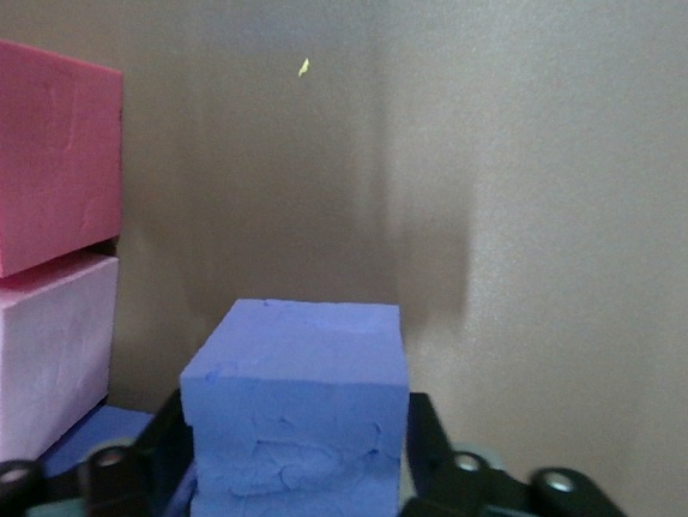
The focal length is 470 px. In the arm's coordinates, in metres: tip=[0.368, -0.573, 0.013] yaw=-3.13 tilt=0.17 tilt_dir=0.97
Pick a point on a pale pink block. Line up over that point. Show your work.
Pale pink block: at (28, 335)
Where the gripper would land: (301, 425)
Gap right in the image ≈ -0.075 m
Gap up in the image ≈ 0.044 m
Image right, in the arm's axes = (cos(yaw), sin(yaw)) = (cos(-3.13), sin(-3.13)) = (-1.000, -0.012)
Image up, in the arm's axes = (-sin(yaw), cos(yaw)) = (0.012, -1.000)
Move = gap right * image right + gap up * image up = -0.075 * (-1.000, -0.012) + 0.044 * (0.012, -1.000) = (0.076, -0.043) m
New position = tip + move = (0.368, -0.573) + (0.076, -0.043) = (0.444, -0.616) m
Distance to move = sqrt(0.076^2 + (-0.043)^2) = 0.087 m
Lined up already (within 0.02 m)? 0.087 >= 0.02, so no
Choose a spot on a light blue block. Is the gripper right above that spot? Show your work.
Light blue block: at (294, 391)
Where the gripper would land: (301, 425)
Gap right in the image ≈ 0.005 m
Gap up in the image ≈ 0.034 m
Image right, in the arm's axes = (cos(yaw), sin(yaw)) = (cos(-3.13), sin(-3.13)) = (-1.000, -0.012)
Image up, in the arm's axes = (-sin(yaw), cos(yaw)) = (0.012, -1.000)
Move = gap right * image right + gap up * image up = 0.005 * (-1.000, -0.012) + 0.034 * (0.012, -1.000) = (-0.005, -0.034) m
New position = tip + move = (0.368, -0.573) + (-0.005, -0.034) = (0.363, -0.607) m
Distance to move = sqrt((-0.005)^2 + (-0.034)^2) = 0.034 m
Lined up (within 0.02 m)? 0.034 >= 0.02, so no
